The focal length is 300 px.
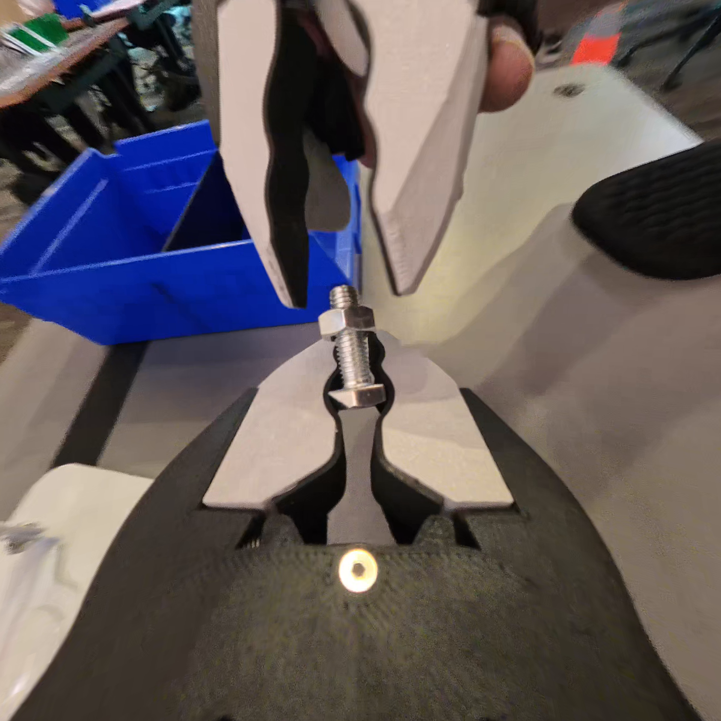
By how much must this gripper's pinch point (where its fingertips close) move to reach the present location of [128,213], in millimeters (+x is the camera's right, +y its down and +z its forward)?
(-282, -169, 226)

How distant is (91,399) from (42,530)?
118 millimetres

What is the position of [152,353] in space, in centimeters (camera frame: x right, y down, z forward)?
(-20.8, -0.7, 30.2)

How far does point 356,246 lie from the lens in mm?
268

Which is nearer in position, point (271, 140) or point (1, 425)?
point (271, 140)

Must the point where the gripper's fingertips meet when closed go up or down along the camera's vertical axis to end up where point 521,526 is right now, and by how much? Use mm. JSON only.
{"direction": "down", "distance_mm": 43}

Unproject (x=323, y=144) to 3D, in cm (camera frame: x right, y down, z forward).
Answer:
(-1.4, -8.4, 11.8)

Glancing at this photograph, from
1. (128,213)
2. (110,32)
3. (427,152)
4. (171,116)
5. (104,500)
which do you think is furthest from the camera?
(171,116)

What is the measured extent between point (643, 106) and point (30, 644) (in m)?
0.736

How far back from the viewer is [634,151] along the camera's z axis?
1.054 ft

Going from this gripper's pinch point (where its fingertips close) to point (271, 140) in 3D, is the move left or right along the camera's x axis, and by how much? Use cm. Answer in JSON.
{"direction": "left", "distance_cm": 2.5}

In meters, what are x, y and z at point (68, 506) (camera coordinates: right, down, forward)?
(-0.222, 0.111, 0.230)

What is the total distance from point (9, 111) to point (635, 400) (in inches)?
102.09

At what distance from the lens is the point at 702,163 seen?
0.265m

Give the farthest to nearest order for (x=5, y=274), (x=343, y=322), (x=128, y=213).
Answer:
1. (x=128, y=213)
2. (x=5, y=274)
3. (x=343, y=322)

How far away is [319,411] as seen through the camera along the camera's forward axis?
8.5 centimetres

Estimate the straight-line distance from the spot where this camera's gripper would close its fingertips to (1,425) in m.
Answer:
0.383

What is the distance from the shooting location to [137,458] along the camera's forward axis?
244 mm

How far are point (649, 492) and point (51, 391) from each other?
0.491m

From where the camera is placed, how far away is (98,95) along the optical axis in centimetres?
244.7

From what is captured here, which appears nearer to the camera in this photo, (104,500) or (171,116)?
(104,500)

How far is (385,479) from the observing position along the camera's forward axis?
0.070m

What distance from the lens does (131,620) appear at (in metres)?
0.047

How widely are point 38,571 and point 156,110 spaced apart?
421.5 cm

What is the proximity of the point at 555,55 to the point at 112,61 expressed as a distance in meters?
2.447

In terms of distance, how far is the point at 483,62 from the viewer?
0.213ft

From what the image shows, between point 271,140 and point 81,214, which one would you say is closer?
point 271,140
